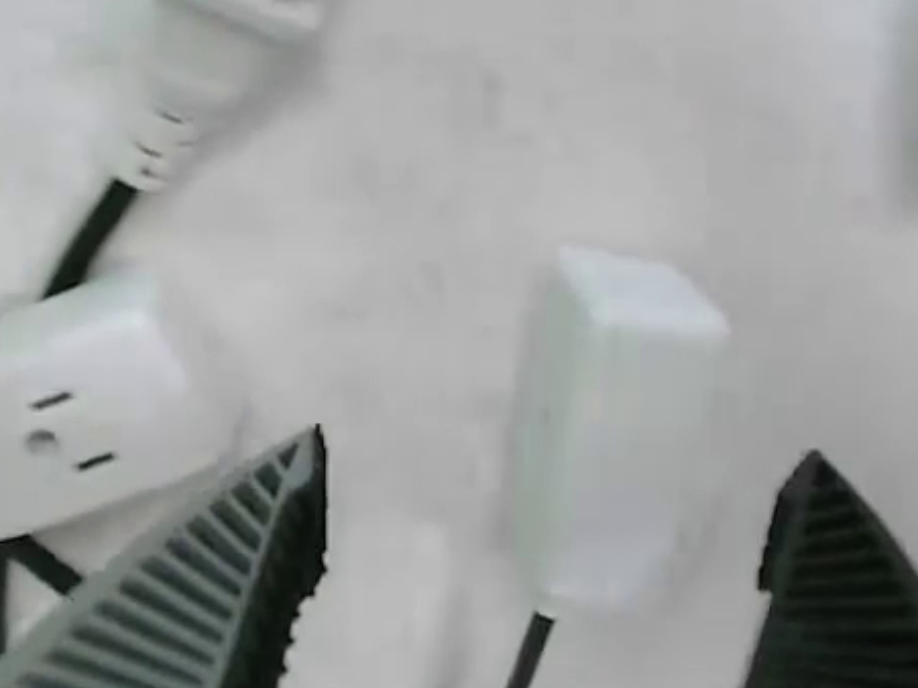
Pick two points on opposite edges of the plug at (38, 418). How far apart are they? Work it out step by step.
True span ≈ 3.0 cm
Edges: (1, 319), (74, 515)
Apparent span = sqrt((74 - 1)^2 + (515 - 319)^2) = 209 px
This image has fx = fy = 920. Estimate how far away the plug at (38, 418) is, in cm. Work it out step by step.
Depth = focal length * true span / apparent span = 920 * 3.0 / 209 = 13.2 cm
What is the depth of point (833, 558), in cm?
10.1
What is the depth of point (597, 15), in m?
0.121
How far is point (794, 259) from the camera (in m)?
0.136
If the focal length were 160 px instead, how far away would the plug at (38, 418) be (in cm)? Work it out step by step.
Depth = focal length * true span / apparent span = 160 * 3.0 / 209 = 2.3 cm
